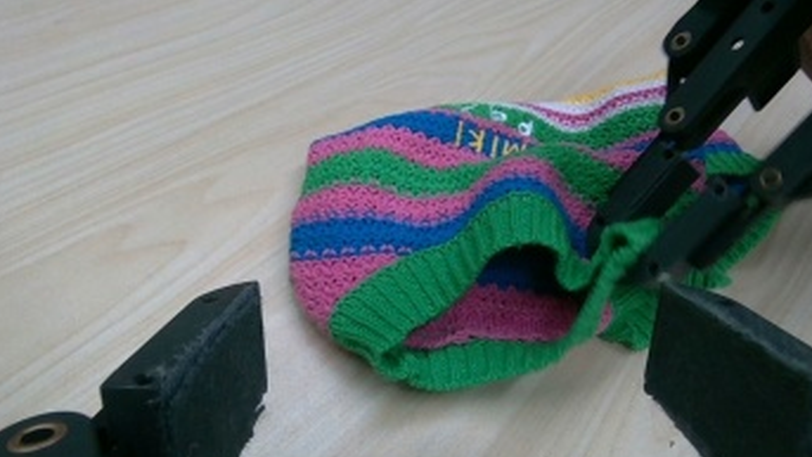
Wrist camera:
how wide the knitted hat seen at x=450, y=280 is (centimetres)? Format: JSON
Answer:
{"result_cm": 11.8}
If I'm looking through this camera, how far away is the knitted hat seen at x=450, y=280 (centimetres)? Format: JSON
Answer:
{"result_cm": 15.8}
